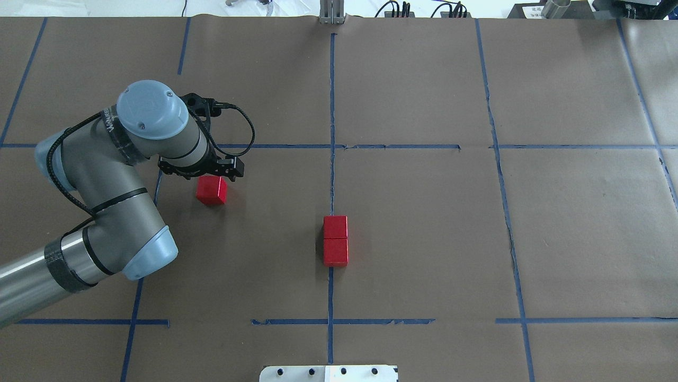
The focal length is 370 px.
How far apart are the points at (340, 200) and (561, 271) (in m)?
0.500
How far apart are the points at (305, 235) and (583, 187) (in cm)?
65.2
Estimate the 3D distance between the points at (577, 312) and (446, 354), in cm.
29.1
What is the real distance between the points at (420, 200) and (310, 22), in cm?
58.5
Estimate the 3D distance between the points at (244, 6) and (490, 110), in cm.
83.6
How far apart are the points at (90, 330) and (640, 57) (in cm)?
147.8
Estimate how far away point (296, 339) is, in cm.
74.3
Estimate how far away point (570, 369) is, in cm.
73.3
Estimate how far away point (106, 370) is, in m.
0.716
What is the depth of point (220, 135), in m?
0.903
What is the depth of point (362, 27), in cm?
102.7
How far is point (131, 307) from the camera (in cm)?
76.2
